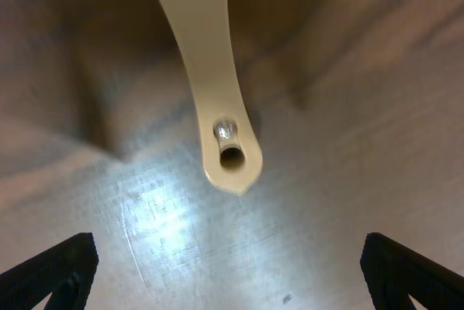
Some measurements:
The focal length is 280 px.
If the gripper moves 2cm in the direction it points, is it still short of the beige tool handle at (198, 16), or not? Yes.
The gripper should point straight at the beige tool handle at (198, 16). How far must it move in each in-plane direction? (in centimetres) Left: 1.0cm, up: 7.4cm.
